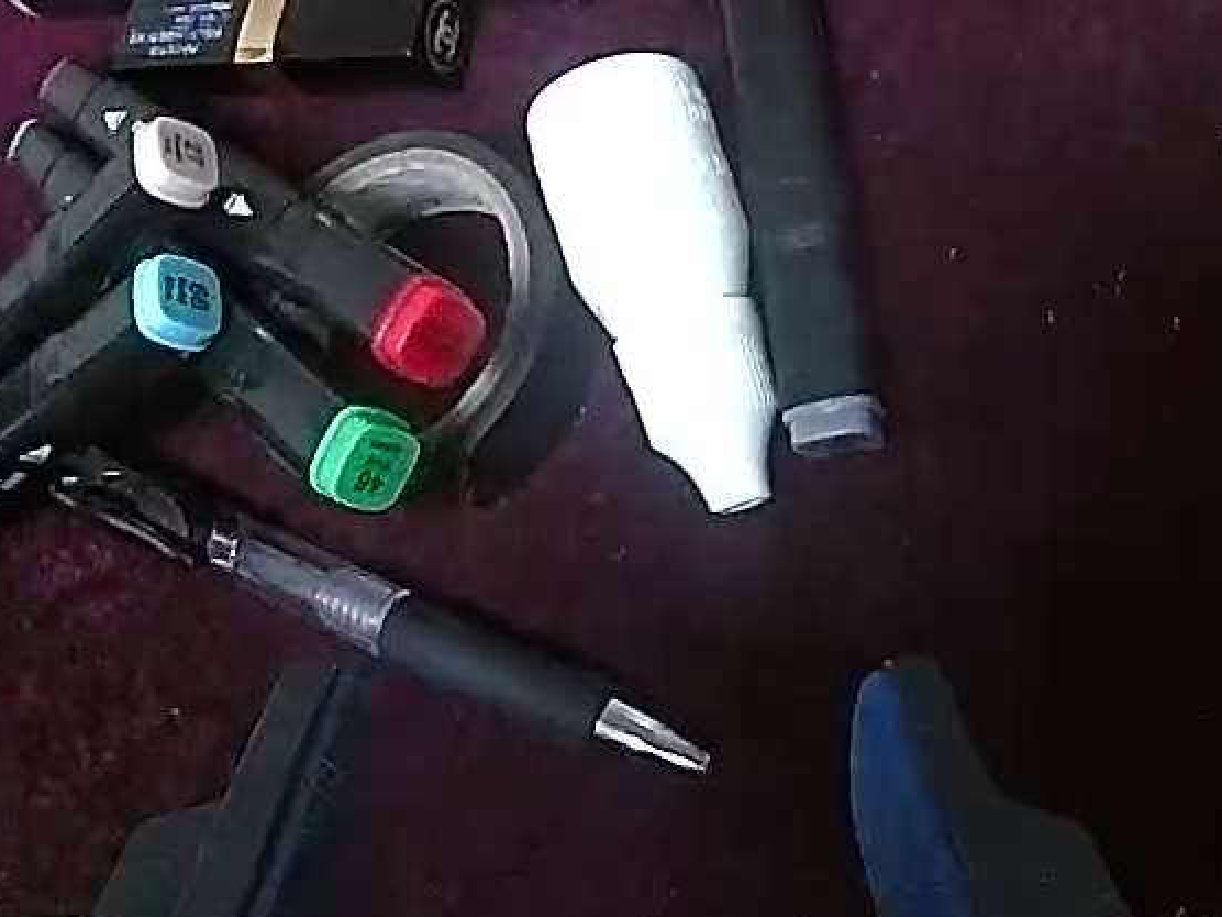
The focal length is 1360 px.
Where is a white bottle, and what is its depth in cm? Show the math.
Pixel: (660, 258)
Endpoints: (599, 58), (735, 510)
Apparent span = √((735 - 599)² + (510 - 58)²) = 472 px
Actual span ≈ 6.7 cm
Distance from the camera = focal length · actual span / apparent span = 1360 · 6.7 / 472 = 19.3 cm
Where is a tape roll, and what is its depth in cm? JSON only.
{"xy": [425, 192], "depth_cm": 20.9}
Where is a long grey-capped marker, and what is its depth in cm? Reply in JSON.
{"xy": [772, 62], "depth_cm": 19.4}
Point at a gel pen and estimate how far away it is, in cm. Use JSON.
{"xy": [427, 621], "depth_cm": 19.7}
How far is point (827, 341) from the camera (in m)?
0.180
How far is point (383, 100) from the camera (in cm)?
23.8
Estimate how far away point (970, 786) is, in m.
0.099
